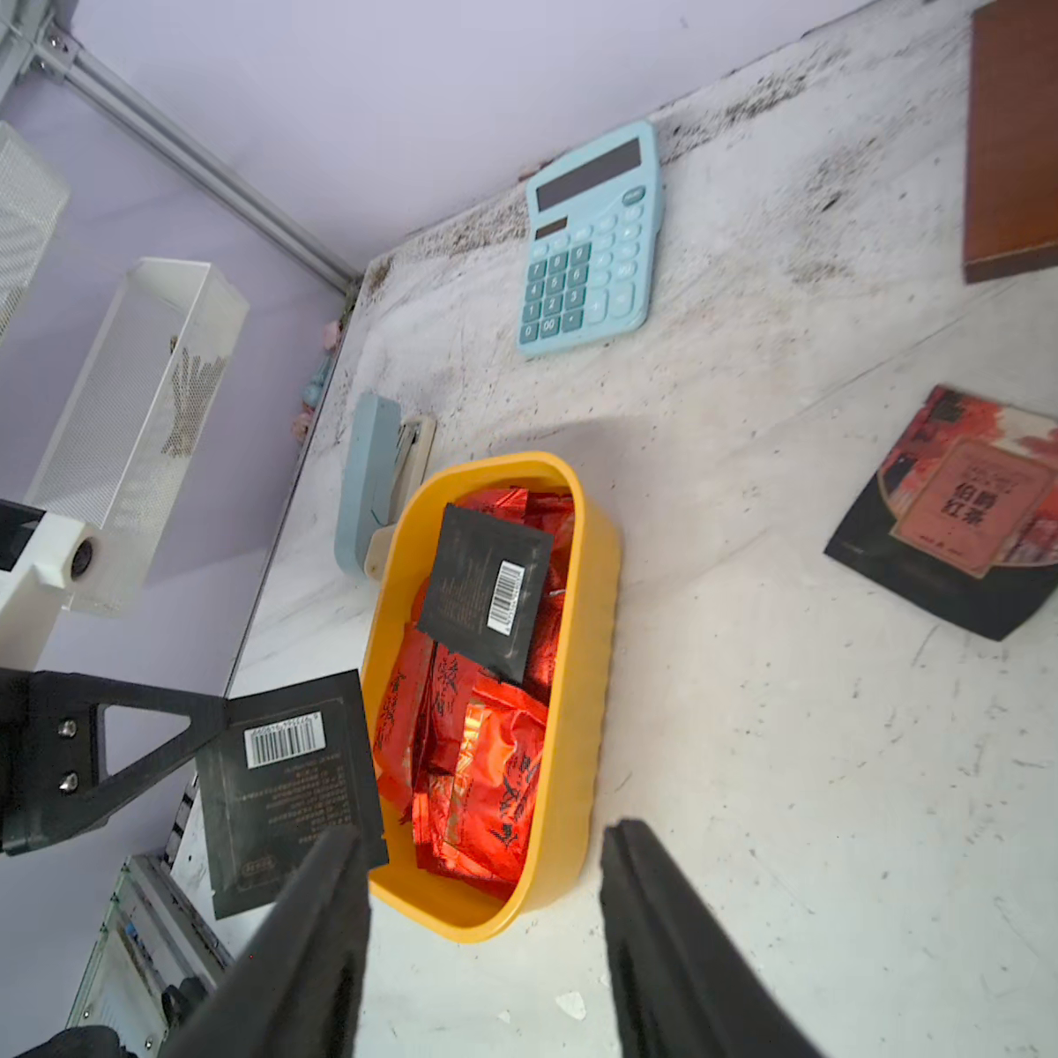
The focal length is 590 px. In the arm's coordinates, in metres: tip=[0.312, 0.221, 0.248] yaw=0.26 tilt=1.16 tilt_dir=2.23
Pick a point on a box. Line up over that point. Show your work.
Box: pixel (596, 642)
Where the gripper would land: (857, 884)
Offset right in the image ≈ -0.091 m
Offset up in the image ≈ 0.109 m
Image right, in the arm's axes = (cos(yaw), sin(yaw)) = (cos(0.26), sin(0.26)) = (0.966, 0.257)
Image up, in the arm's axes = (-sin(yaw), cos(yaw)) = (-0.257, 0.966)
Move = offset right × image right + offset up × image up = -0.091 × (0.966, 0.257) + 0.109 × (-0.257, 0.966) = (-0.116, 0.082) m
Target = tip + move = (0.312, 0.221) + (-0.116, 0.082) = (0.196, 0.303) m
Distance to move = √((-0.116)² + 0.082²) = 0.142 m
Lined up before moving (within 0.02 m)? 0.142 ≥ 0.02, so no
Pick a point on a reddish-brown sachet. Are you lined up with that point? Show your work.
Reddish-brown sachet: pixel (990, 512)
Where the gripper would land: (857, 884)
Offset right in the image ≈ 0.089 m
Offset up in the image ≈ 0.125 m
Image right, in the arm's axes = (cos(yaw), sin(yaw)) = (cos(0.26), sin(0.26)) = (0.966, 0.257)
Image up, in the arm's axes = (-sin(yaw), cos(yaw)) = (-0.257, 0.966)
Move = offset right × image right + offset up × image up = 0.089 × (0.966, 0.257) + 0.125 × (-0.257, 0.966) = (0.054, 0.144) m
Target = tip + move = (0.312, 0.221) + (0.054, 0.144) = (0.366, 0.365) m
Distance to move = √(0.054² + 0.144²) = 0.154 m
Lined up (within 0.02 m)? 0.154 ≥ 0.02, so no
